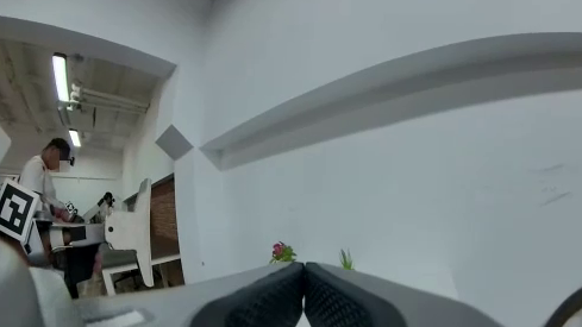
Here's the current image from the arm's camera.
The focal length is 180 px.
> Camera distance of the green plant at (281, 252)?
0.737 meters
